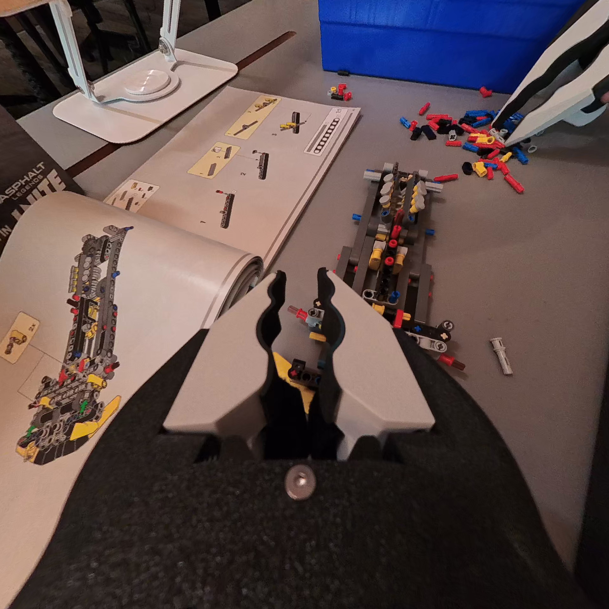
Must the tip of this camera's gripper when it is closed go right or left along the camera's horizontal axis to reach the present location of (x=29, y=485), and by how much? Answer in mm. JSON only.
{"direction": "left", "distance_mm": 162}

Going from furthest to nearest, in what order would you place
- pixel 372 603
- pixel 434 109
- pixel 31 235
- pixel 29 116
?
pixel 29 116, pixel 434 109, pixel 31 235, pixel 372 603

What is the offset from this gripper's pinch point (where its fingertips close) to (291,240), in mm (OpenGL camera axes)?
(-11, 44, -79)

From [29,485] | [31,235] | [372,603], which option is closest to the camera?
[372,603]

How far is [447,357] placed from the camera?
0.160m

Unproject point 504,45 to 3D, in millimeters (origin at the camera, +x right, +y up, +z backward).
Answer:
(226, 292, -288)

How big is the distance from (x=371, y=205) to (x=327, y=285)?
14.2cm

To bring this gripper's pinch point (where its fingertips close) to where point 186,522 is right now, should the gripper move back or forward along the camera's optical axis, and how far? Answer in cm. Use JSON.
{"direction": "back", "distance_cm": 10.8}

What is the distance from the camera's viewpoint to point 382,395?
71 mm

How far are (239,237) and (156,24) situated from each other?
10.691 ft

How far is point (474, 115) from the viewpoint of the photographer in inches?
11.74

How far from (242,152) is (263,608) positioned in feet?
1.108

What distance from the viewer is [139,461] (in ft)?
0.185

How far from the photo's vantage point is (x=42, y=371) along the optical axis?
0.179m

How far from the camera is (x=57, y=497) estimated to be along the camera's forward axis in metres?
0.147

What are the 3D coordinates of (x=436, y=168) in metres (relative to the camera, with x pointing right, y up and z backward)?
(0.138, 0.142, -0.267)

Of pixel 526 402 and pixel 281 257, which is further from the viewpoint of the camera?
pixel 281 257

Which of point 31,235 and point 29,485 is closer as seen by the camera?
point 29,485

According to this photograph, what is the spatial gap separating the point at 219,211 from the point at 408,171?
19.7 cm

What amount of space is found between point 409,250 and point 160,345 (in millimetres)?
199

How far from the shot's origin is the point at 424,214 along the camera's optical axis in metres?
0.226

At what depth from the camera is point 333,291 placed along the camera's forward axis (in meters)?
0.120

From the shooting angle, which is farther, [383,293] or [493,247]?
[493,247]

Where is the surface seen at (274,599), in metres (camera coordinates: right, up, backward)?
(-0.004, -0.043, -0.037)

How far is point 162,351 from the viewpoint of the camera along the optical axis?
168 millimetres

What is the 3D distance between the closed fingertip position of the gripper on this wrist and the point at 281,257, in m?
0.078

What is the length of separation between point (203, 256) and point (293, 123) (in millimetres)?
232
